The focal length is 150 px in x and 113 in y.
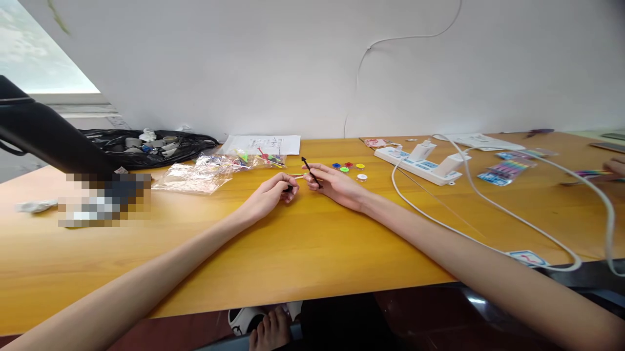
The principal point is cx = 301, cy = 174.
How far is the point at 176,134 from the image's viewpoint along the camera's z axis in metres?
0.543

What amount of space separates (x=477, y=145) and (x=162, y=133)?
1.144m

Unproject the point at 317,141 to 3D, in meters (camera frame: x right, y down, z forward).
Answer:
(0.064, -0.178, 0.634)

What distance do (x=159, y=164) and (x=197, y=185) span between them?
0.634 ft

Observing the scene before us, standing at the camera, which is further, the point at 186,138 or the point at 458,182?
the point at 186,138

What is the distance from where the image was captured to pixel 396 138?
636mm

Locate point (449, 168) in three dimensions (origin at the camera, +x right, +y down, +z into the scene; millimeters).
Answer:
(335, -15, 350)

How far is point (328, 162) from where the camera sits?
0.471 meters

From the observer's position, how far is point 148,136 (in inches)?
21.00

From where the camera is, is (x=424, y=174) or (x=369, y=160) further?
(x=369, y=160)

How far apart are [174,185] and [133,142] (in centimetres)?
31.3

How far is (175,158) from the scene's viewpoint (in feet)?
1.486

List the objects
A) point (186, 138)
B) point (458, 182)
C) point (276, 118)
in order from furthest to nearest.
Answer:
point (276, 118)
point (186, 138)
point (458, 182)

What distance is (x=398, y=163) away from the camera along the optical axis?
43.1 cm

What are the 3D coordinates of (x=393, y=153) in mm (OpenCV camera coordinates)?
(274, -79, 459)

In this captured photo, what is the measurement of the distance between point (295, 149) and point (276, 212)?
12.35 inches

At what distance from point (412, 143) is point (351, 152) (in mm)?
305

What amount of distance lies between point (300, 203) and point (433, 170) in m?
0.352

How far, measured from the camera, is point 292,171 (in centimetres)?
43.3

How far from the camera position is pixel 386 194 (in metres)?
0.348

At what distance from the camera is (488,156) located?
0.530m

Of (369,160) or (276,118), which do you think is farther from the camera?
(276,118)

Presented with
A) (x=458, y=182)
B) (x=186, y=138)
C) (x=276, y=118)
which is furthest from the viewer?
(x=276, y=118)
